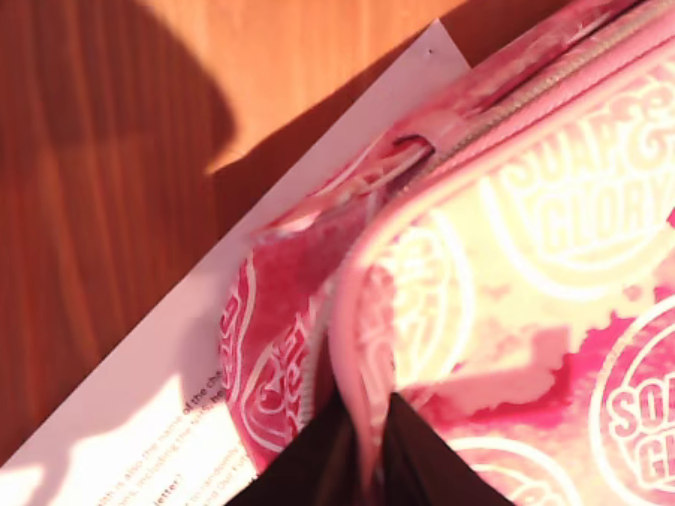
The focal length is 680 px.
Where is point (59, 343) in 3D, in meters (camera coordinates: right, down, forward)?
(-0.073, 0.024, 0.179)

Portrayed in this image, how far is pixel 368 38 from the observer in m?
0.199

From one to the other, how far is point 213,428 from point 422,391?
0.095 metres

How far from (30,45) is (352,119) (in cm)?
8.5

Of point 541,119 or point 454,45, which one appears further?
point 454,45

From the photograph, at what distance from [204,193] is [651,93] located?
113mm

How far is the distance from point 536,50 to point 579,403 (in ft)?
0.284

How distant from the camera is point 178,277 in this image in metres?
0.188

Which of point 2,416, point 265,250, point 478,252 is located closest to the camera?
point 478,252

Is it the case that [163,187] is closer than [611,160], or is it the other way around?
[611,160]

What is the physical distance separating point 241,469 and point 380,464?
0.108 m

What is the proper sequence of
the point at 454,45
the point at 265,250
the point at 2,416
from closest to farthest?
1. the point at 265,250
2. the point at 2,416
3. the point at 454,45

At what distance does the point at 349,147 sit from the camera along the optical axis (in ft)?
0.659

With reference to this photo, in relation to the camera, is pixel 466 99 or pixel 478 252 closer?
pixel 478 252

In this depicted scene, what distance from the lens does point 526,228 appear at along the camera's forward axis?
127 mm

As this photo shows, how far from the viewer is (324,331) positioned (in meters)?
0.119

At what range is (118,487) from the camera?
0.192 metres

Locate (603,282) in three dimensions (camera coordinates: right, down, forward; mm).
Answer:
(53, 6, 134)

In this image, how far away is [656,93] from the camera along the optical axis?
132 millimetres

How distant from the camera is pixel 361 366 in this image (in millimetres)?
110

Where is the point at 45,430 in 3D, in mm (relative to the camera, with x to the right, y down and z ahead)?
(-77, 47, 181)

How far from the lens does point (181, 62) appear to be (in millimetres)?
179
